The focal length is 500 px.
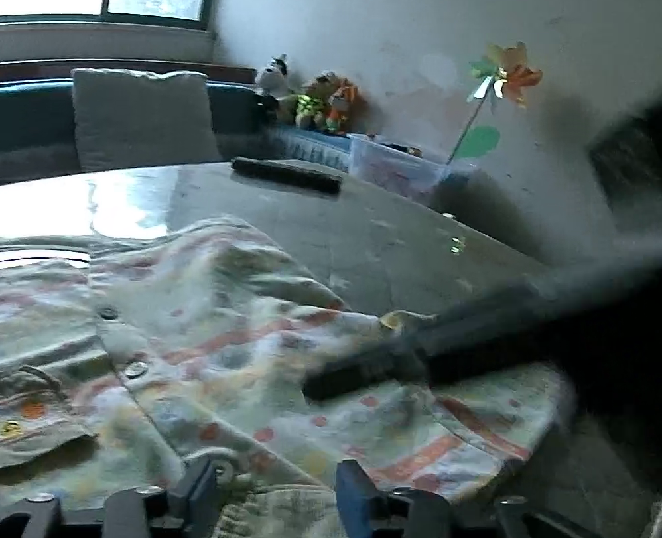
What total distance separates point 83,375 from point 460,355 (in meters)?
0.20

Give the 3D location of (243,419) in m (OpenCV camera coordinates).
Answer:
(-0.042, 0.073, 0.229)

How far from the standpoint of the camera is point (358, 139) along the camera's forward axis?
1798 millimetres

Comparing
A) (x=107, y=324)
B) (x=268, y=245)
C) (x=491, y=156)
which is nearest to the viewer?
(x=107, y=324)

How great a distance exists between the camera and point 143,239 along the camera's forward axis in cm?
41.9

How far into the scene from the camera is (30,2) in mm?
1982

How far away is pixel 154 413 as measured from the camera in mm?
210

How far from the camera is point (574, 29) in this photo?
1.44 meters

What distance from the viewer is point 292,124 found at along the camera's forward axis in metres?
2.25

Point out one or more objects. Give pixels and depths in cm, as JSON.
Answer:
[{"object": "chest pocket", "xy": [8, 422], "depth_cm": 19.1}, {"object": "shirt", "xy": [207, 343], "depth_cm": 28.9}, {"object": "remote control", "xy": [286, 175], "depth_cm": 72.3}, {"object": "table", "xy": [392, 257], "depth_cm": 51.4}]

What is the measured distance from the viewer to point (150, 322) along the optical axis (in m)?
0.30

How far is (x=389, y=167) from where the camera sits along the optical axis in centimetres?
175.0

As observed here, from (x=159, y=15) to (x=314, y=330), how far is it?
290.9cm

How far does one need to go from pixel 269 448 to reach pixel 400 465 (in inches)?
2.56

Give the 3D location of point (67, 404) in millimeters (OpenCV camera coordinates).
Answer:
(-132, 65, 216)

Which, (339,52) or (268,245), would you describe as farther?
(339,52)

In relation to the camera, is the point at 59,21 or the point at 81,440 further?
the point at 59,21

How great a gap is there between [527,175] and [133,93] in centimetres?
150.1
